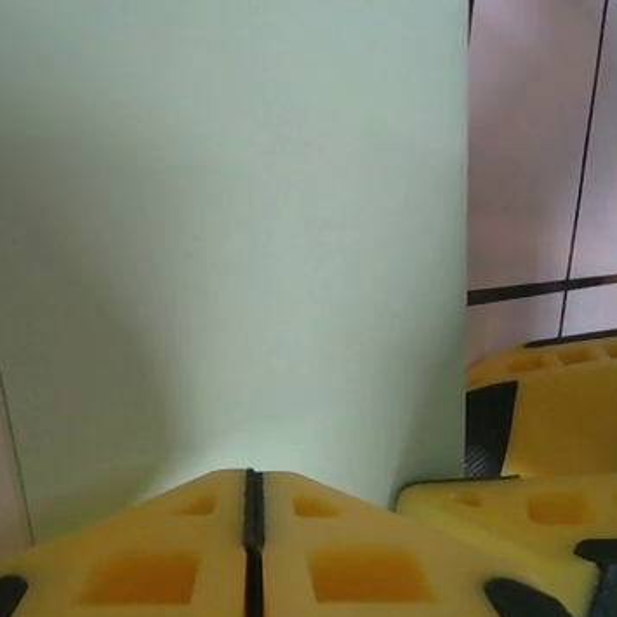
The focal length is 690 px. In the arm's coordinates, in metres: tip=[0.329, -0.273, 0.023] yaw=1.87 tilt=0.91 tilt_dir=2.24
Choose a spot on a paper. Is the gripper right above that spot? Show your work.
Paper: pixel (211, 160)
Where the gripper would land: (182, 471)
Error right in the image: about 0.006 m
Error up in the image: about 0.046 m
Image right, in the arm's axes = (cos(yaw), sin(yaw)) = (cos(1.87), sin(1.87)) = (-0.295, 0.956)
Image up, in the arm's axes = (-sin(yaw), cos(yaw)) = (-0.956, -0.295)
Move = error right * image right + error up * image up = 0.006 * (-0.295, 0.956) + 0.046 * (-0.956, -0.295) = (-0.046, -0.008) m
New position = tip + move = (0.329, -0.273) + (-0.046, -0.008) = (0.283, -0.281) m
Distance to move = sqrt((-0.046)^2 + (-0.008)^2) = 0.047 m
Lined up (within 0.02 m)? 0.047 >= 0.02, so no
